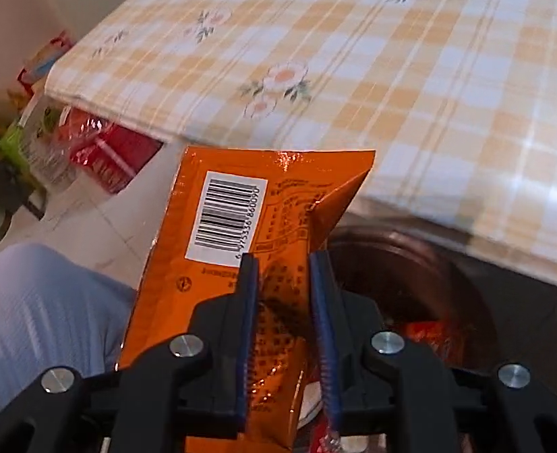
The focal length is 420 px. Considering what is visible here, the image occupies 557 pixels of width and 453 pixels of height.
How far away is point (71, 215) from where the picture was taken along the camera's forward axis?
1159mm

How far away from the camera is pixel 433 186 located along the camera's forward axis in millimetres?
228

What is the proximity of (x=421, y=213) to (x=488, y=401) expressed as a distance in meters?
0.161

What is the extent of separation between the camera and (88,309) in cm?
37.5

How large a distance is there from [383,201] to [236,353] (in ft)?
0.564

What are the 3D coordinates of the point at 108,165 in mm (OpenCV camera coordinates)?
(-471, -157, 1072)

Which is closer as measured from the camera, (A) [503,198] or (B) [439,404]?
(B) [439,404]

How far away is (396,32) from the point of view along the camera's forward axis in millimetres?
308

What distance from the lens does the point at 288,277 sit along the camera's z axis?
132 mm

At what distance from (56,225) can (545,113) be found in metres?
1.280

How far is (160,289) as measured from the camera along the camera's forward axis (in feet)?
0.451

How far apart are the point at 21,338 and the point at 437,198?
0.334m

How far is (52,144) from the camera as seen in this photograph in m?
1.108

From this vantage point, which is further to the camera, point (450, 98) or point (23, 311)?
point (23, 311)

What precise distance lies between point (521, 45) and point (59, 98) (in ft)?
1.938

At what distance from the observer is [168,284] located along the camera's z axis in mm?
138

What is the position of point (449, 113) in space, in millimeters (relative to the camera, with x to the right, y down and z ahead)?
(113, -71, 249)

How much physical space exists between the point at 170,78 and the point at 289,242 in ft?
1.063

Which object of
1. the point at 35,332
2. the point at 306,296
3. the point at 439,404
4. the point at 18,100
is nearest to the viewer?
the point at 439,404

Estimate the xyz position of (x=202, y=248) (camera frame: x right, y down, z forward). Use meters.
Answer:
(-0.026, 0.008, 0.142)

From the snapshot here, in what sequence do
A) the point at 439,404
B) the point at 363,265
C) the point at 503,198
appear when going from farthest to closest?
the point at 363,265
the point at 503,198
the point at 439,404

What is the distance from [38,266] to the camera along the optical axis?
351mm

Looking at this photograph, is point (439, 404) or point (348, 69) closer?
point (439, 404)
